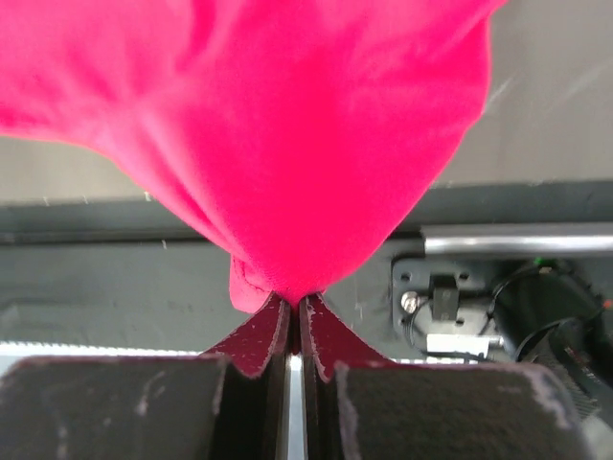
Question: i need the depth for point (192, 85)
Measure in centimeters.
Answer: 20.8 cm.

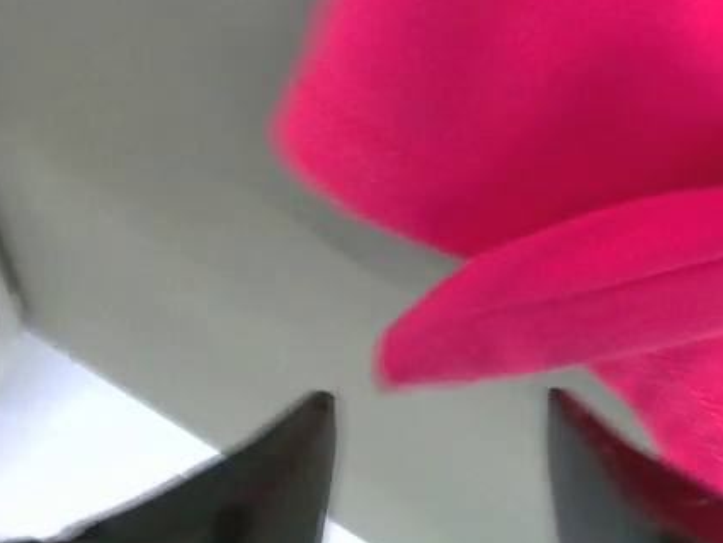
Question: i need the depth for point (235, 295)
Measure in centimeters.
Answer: 22.3 cm.

